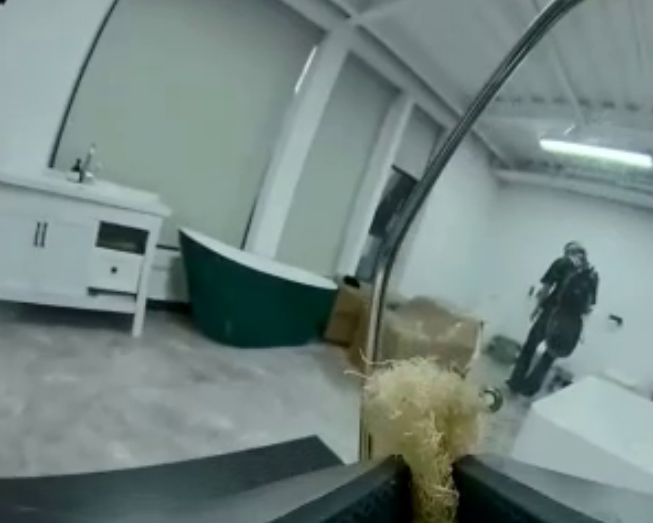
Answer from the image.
more distant: the spot at pixel column 334, row 427 or the spot at pixel column 470, row 248: the spot at pixel column 470, row 248
the spot at pixel column 490, row 351 distance to camera: 4.01 metres
camera-nearest of the spot at pixel column 137, row 126 and the spot at pixel column 358, row 135: the spot at pixel column 137, row 126
lens-to-spot at pixel column 166, row 182 distance: 2.49 metres
measured depth of the spot at pixel column 651, row 153: 2.37 metres
direct distance the spot at pixel column 334, row 427–the spot at pixel column 470, row 248: 3.64 metres
d(the spot at pixel column 651, row 153, the spot at pixel column 166, row 182): 4.50 metres
